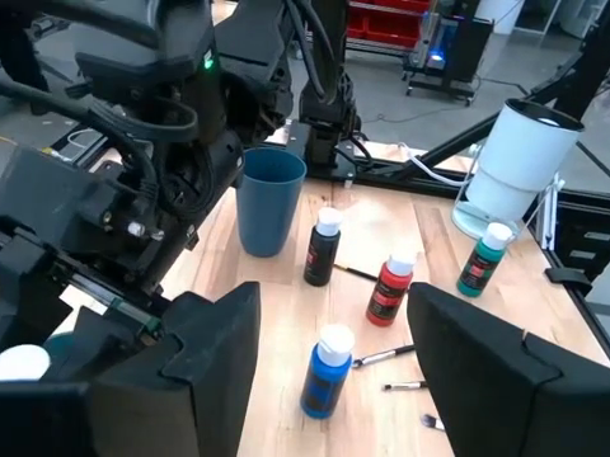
<question>I want the one farther from the camera, pixel (267, 71) or pixel (4, 37).</question>
<answer>That would be pixel (4, 37).</answer>
<question>I want the one farther from the camera, pixel (9, 53) or pixel (406, 66).</question>
<answer>That would be pixel (406, 66).</answer>
<question>I want the one farther from the camera, pixel (317, 169) or pixel (189, 343).</question>
<answer>That would be pixel (317, 169).</answer>
<question>Please tell me the depth of pixel (123, 145) as seen from the camera. Measure in centimetres.</question>
<answer>Its depth is about 19.5 cm.</answer>
<question>How far is pixel (123, 145) away from pixel (317, 169) (centimetres)?</question>
<answer>I get 52.4 cm.</answer>
